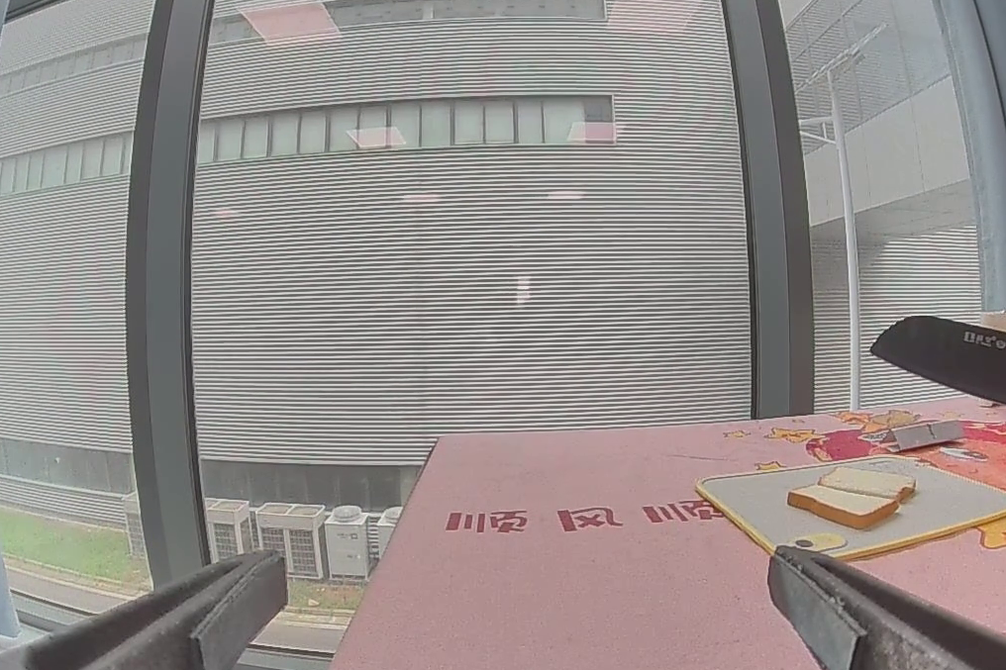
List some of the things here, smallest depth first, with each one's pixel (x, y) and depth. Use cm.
- bread slice: [846, 508]; 34.9 cm
- bread slice: [886, 484]; 38.5 cm
- white air conditioner unit: [230, 524]; 117.0 cm
- white air conditioner unit: [295, 530]; 117.4 cm
- white air conditioner unit: [347, 539]; 117.6 cm

